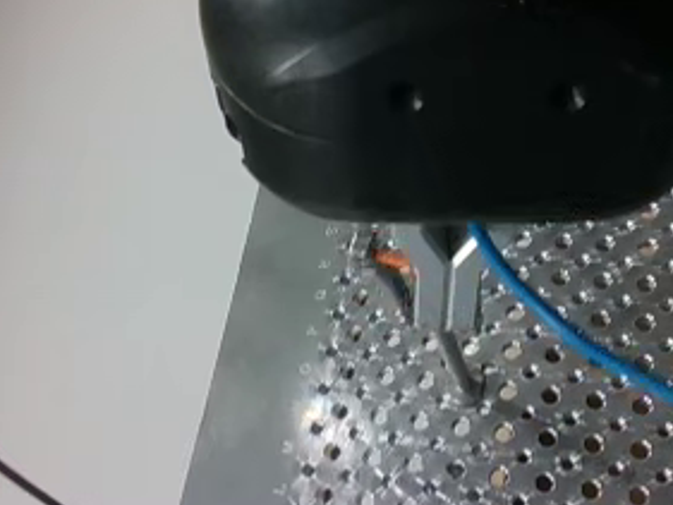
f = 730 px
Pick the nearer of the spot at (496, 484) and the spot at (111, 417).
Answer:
spot at (496, 484)
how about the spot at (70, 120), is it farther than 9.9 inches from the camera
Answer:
Yes.
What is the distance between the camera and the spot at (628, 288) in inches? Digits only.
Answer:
13.4
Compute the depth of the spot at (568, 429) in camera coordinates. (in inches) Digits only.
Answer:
12.7
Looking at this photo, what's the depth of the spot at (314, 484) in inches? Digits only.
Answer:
13.6
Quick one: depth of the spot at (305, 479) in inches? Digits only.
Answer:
13.7
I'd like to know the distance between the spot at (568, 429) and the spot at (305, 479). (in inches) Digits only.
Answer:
4.9
